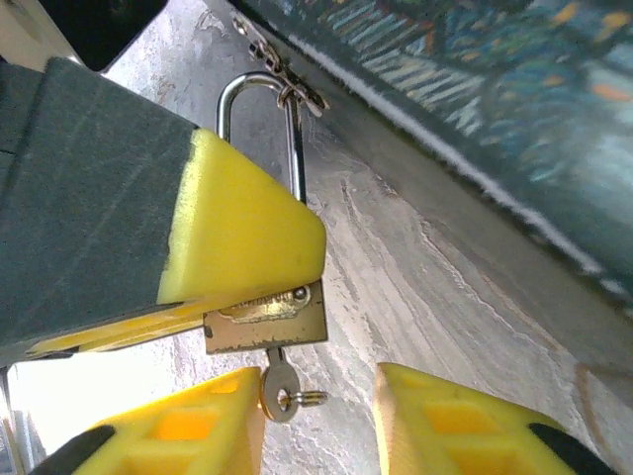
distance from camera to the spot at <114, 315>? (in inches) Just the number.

2.6

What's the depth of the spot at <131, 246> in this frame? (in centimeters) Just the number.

6.8

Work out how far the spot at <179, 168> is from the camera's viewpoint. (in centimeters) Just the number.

7.3

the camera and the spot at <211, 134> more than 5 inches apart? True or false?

false

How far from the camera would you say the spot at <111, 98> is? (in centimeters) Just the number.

7.4

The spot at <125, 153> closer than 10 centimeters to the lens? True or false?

true

